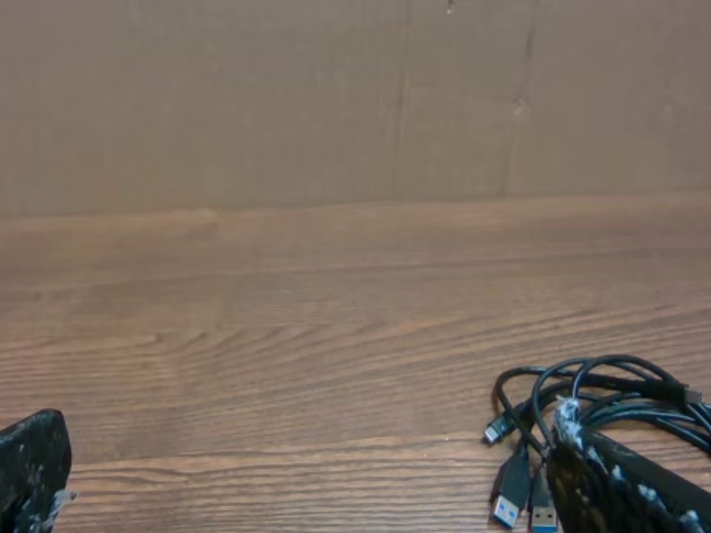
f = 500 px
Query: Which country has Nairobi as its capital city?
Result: Kenya
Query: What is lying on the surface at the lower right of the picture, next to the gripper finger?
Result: Black USB cables
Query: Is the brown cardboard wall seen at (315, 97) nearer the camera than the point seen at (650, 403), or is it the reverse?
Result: the point seen at (650, 403)
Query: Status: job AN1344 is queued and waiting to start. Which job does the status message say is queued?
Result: The queued job is AN1344.
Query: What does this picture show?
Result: A wooden surface with a bundle of black USB cables at the lower right, a plain brown panel behind it, and dark gripper fingers at the bottom corners.
